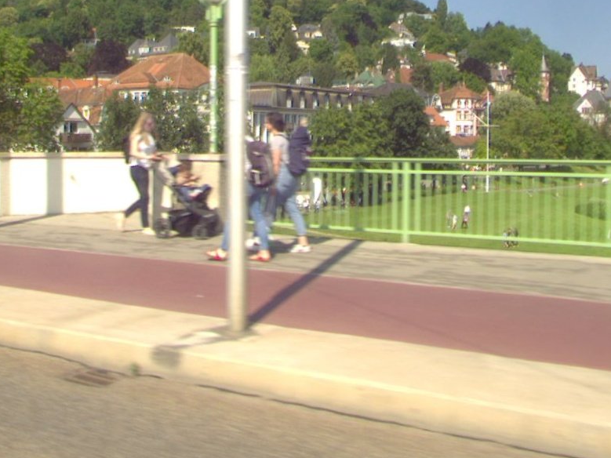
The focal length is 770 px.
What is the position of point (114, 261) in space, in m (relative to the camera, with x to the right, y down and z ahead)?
(-2.17, 0.35, 8.57)

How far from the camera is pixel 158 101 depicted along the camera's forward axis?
65456 millimetres

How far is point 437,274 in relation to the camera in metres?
7.97

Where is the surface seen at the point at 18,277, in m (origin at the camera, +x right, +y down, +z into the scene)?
(-2.91, 0.48, 7.60)

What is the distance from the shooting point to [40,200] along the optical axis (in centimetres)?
1340

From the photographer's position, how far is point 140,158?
10.5m

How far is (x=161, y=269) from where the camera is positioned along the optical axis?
8.14 metres

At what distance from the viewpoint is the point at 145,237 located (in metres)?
10.6

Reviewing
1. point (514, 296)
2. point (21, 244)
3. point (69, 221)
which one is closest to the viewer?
point (514, 296)

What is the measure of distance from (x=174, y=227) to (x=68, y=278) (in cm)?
299

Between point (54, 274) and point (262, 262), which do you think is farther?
point (262, 262)

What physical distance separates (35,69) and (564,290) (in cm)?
5268

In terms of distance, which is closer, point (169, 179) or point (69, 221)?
point (169, 179)

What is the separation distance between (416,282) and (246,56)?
3.00m

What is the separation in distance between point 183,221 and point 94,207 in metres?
3.94

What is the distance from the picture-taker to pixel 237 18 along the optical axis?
17.8ft

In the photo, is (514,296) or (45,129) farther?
(45,129)

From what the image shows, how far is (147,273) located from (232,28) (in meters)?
3.26

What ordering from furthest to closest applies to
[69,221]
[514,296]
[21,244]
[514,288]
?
[69,221], [21,244], [514,288], [514,296]

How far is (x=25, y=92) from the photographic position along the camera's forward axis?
4998 cm

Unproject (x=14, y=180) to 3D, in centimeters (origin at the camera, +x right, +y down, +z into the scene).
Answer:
(-517, -81, 1320)

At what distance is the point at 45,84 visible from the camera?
170 ft

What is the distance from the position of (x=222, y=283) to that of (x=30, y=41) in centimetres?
5178
